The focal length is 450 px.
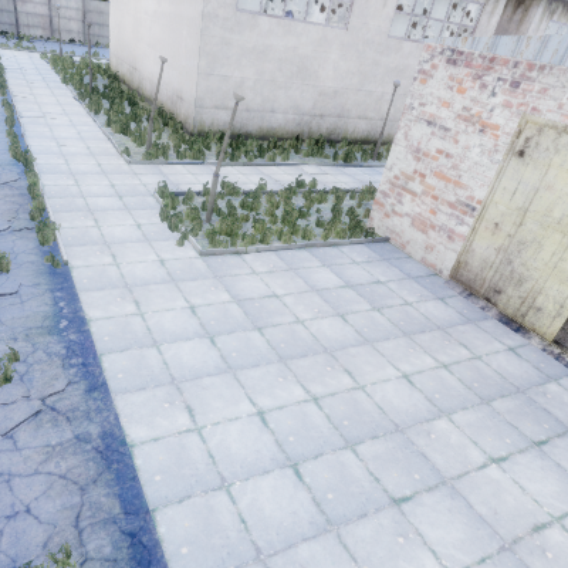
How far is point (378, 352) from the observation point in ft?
29.0

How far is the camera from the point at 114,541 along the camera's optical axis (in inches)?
182

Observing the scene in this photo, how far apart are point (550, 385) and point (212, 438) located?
6.69 meters

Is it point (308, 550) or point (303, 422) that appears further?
point (303, 422)

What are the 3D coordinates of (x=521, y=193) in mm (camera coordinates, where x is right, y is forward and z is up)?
(5076, 10597, 1882)

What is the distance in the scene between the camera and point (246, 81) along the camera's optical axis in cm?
2057

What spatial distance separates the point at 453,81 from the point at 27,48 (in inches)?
1431

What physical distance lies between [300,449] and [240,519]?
144 cm

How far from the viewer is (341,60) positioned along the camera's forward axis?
2248 cm

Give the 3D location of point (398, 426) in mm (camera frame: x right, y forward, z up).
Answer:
(1764, 7188, -2277)

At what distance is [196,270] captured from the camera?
1025 centimetres

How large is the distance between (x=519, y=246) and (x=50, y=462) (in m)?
10.2

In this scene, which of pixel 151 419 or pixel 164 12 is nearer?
pixel 151 419

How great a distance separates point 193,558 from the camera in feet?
15.3

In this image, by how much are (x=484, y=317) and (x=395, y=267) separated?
256cm

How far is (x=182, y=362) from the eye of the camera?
7.43 metres

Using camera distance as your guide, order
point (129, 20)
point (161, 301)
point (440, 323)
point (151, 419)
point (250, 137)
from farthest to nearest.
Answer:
point (129, 20) → point (250, 137) → point (440, 323) → point (161, 301) → point (151, 419)

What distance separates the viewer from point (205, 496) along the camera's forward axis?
5368 mm

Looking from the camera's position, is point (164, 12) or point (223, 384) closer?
point (223, 384)

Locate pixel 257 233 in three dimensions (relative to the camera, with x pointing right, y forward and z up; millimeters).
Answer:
(-779, 12532, 1317)

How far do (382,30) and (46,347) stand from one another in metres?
21.9

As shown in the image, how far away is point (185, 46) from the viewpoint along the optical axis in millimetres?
20087

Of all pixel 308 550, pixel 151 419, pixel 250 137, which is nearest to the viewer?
pixel 308 550
